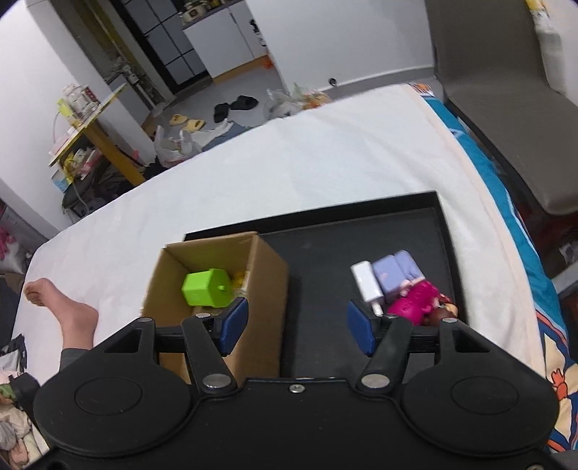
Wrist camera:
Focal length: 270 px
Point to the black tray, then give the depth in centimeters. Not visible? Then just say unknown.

x=444, y=231, 30.1 cm

